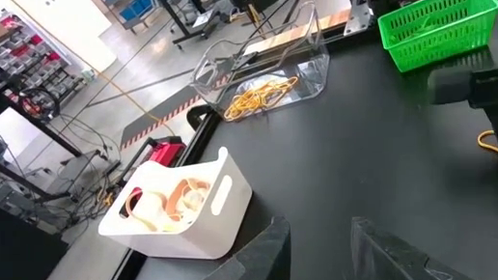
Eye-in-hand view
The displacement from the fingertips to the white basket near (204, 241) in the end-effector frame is 12 centimeters left, 15 centimeters down and 24 centimeters forward.
